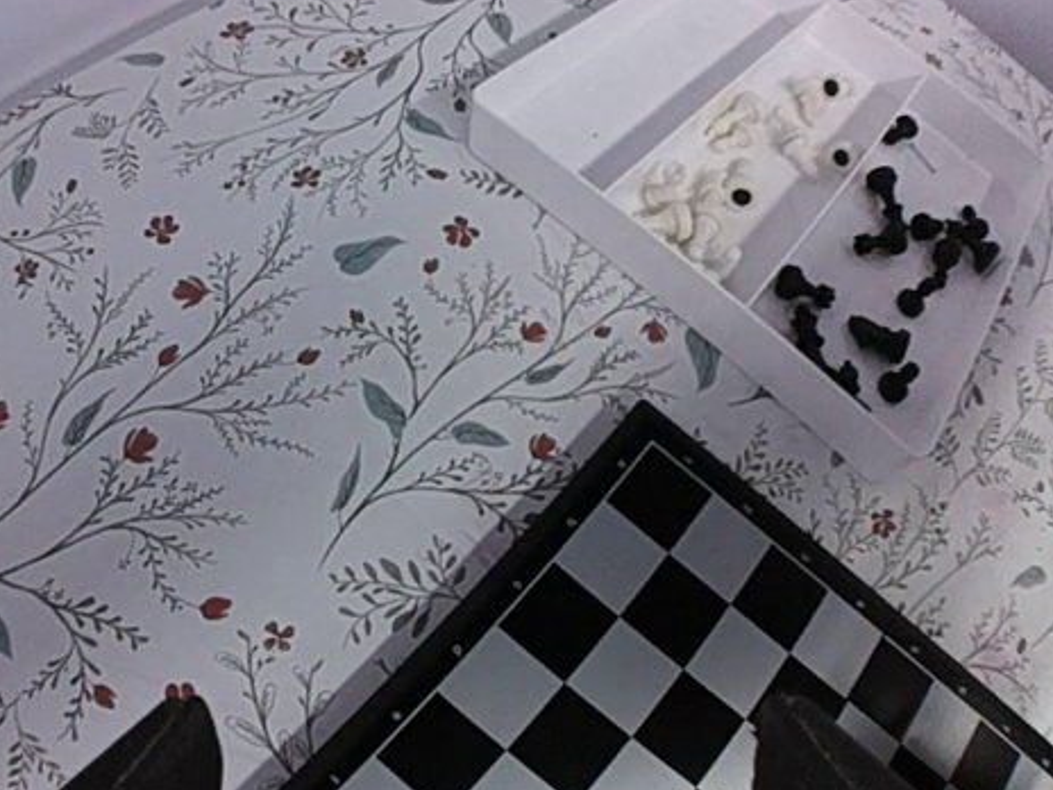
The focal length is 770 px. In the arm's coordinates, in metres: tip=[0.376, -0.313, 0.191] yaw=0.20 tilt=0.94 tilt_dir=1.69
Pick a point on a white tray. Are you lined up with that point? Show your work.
White tray: at (613, 101)
Where the gripper would land if it went straight down: (429, 738)
Offset right in the picture ≈ 0.090 m
Offset up in the picture ≈ 0.315 m
Picture right, in the arm's axes = (cos(yaw), sin(yaw)) = (cos(0.20), sin(0.20)) = (0.980, 0.199)
Picture up, in the arm's axes = (-sin(yaw), cos(yaw)) = (-0.199, 0.980)
Move = offset right × picture right + offset up × picture up = 0.090 × (0.980, 0.199) + 0.315 × (-0.199, 0.980) = (0.026, 0.327) m
Goal = tip + move = (0.376, -0.313) + (0.026, 0.327) = (0.402, 0.014) m
Distance to move = √(0.026² + 0.327²) = 0.328 m
Lined up (within 0.02 m)? 0.328 ≥ 0.02, so no
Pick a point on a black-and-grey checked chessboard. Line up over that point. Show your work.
Black-and-grey checked chessboard: at (552, 754)
Where the gripper would land if it went straight down: (429, 738)
Offset right in the picture ≈ 0.043 m
Offset up in the picture ≈ -0.006 m
Picture right, in the arm's axes = (cos(yaw), sin(yaw)) = (cos(0.20), sin(0.20)) = (0.980, 0.199)
Picture up, in the arm's axes = (-sin(yaw), cos(yaw)) = (-0.199, 0.980)
Move = offset right × picture right + offset up × picture up = 0.043 × (0.980, 0.199) + (-0.006) × (-0.199, 0.980) = (0.043, 0.003) m
Goal = tip + move = (0.376, -0.313) + (0.043, 0.003) = (0.419, -0.310) m
Distance to move = √(0.043² + 0.003²) = 0.043 m
Lined up before moving (within 0.02 m)? 0.043 ≥ 0.02, so no
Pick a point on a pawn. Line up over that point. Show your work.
Pawn: at (877, 339)
Where the gripper would land if it went straight down: (429, 738)
Offset right in the picture ≈ 0.211 m
Offset up in the picture ≈ 0.171 m
Picture right, in the arm's axes = (cos(yaw), sin(yaw)) = (cos(0.20), sin(0.20)) = (0.980, 0.199)
Picture up, in the arm's axes = (-sin(yaw), cos(yaw)) = (-0.199, 0.980)
Move = offset right × picture right + offset up × picture up = 0.211 × (0.980, 0.199) + 0.171 × (-0.199, 0.980) = (0.173, 0.210) m
Goal = tip + move = (0.376, -0.313) + (0.173, 0.210) = (0.549, -0.103) m
Distance to move = √(0.173² + 0.210²) = 0.272 m
Lined up before moving (within 0.02 m)? 0.272 ≥ 0.02, so no
